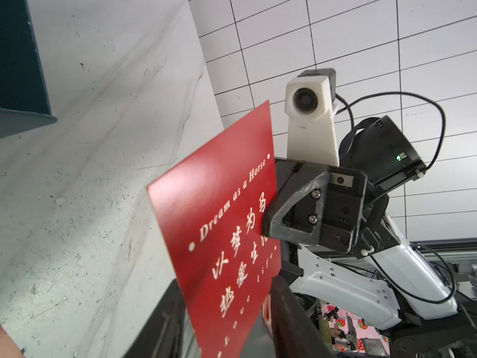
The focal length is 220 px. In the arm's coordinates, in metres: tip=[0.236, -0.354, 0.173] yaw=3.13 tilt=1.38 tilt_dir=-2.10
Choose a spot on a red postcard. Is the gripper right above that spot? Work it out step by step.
Red postcard: at (211, 197)
Spot straight below the gripper: (199, 286)
Offset right in the image ~ -0.014 m (as if seen from straight overhead; perspective puts the point's pixel right of the landing spot)
Offset up in the image ~ 0.032 m
Image right, in the arm's axes = (cos(yaw), sin(yaw)) = (cos(3.13), sin(3.13)) = (-1.000, 0.012)
Image up, in the arm's axes = (-sin(yaw), cos(yaw)) = (-0.012, -1.000)
Move = offset right * image right + offset up * image up = -0.014 * (-1.000, 0.012) + 0.032 * (-0.012, -1.000) = (0.014, -0.032) m
New position = tip + move = (0.236, -0.354) + (0.014, -0.032) = (0.250, -0.386) m
Distance to move = sqrt(0.014**2 + (-0.032)**2) = 0.035 m
Lined up (within 0.02 m)? 0.035 >= 0.02, so no
